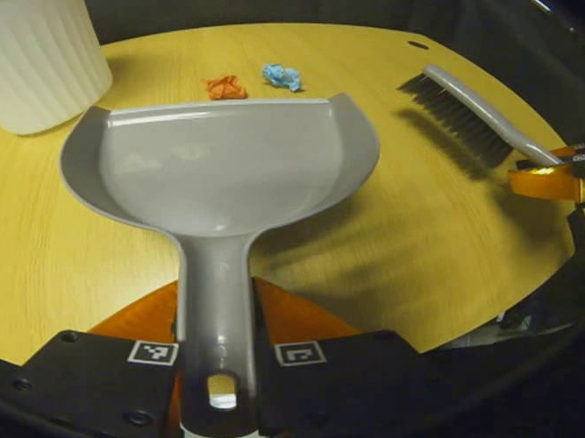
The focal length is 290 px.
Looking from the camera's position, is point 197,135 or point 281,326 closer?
point 281,326

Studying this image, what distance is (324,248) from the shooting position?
0.712ft

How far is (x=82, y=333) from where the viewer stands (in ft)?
0.220

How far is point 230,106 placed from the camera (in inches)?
7.48

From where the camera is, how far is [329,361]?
0.243 ft

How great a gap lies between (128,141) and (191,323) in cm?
15.7

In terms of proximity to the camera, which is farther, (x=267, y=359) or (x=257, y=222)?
(x=257, y=222)

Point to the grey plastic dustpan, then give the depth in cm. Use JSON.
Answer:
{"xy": [219, 160], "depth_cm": 18.1}

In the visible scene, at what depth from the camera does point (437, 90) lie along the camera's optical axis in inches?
9.83

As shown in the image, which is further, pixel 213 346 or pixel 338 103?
pixel 338 103

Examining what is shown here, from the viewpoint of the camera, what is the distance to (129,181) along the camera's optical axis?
16.3 cm

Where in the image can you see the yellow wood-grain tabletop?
(17, 260)

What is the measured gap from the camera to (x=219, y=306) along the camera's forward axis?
0.113 m

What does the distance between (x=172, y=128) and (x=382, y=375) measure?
206mm

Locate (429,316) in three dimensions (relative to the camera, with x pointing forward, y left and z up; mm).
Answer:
(195, -114, -90)

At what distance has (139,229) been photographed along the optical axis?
0.198 meters

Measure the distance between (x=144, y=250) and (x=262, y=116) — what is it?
0.148 m

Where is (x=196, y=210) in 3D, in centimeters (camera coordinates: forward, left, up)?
(16.6, 5.9, 0.5)

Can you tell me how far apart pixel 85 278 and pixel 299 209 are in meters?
0.171
